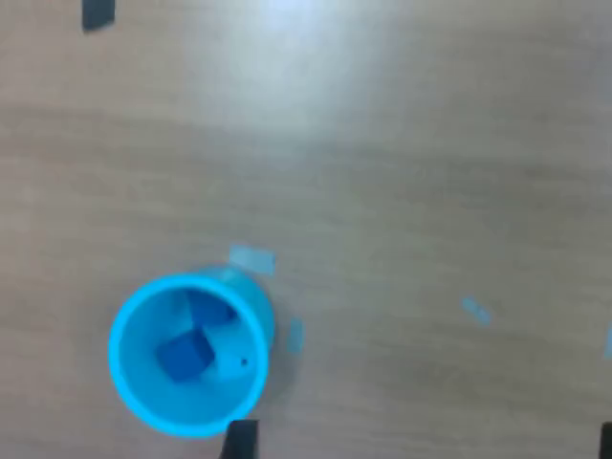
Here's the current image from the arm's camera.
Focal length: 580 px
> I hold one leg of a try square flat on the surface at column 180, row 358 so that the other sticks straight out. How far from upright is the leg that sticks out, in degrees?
3
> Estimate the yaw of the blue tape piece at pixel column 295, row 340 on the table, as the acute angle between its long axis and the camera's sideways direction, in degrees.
90
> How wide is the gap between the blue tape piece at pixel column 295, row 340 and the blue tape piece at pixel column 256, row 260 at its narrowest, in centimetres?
3.5
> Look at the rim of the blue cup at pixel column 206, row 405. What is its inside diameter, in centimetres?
9.2
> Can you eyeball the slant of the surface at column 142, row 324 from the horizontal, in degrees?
84
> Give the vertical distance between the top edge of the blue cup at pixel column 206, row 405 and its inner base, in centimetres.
6.9
